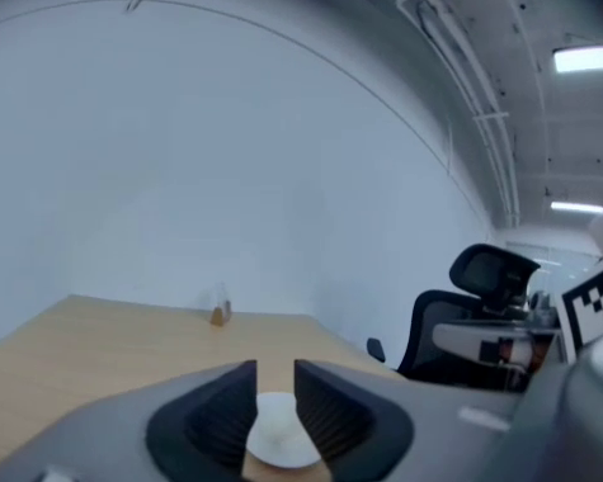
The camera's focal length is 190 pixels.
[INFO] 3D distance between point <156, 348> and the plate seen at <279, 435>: 33.1 cm
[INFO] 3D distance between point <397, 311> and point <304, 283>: 83.4 cm
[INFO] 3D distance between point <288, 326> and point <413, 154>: 147.5 cm
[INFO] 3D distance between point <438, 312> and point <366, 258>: 48.3 cm
